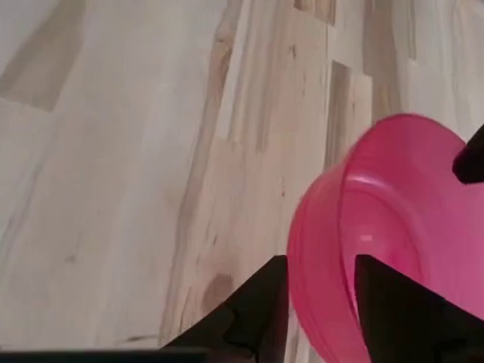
Operator: Check whether the end effector's approach axis comes within 2 in of the pink-red bowl located at (387, 208).
Robot: Yes
Operator: In gripper-forward terms, how far away is the pink-red bowl located at (387, 208) from the tips, in inches?
Robot: 3.3 in
